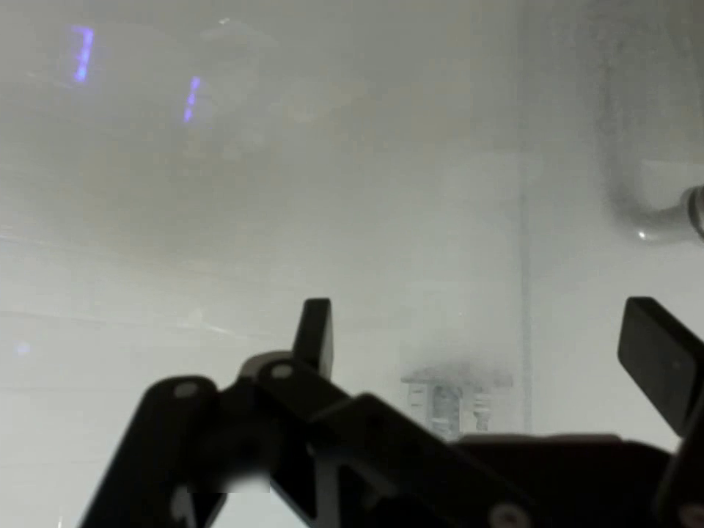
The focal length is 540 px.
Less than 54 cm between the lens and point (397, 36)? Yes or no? Yes.
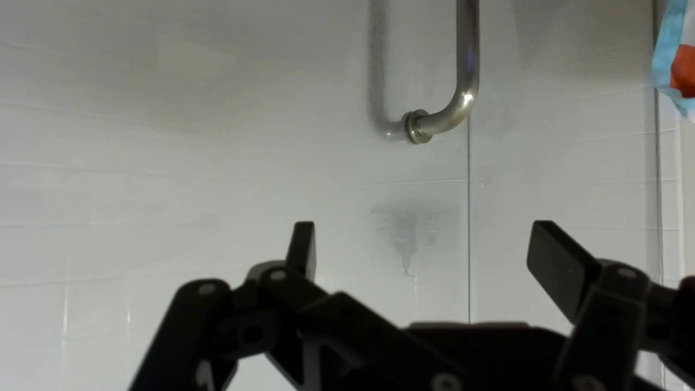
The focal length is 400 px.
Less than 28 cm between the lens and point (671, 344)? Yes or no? Yes.
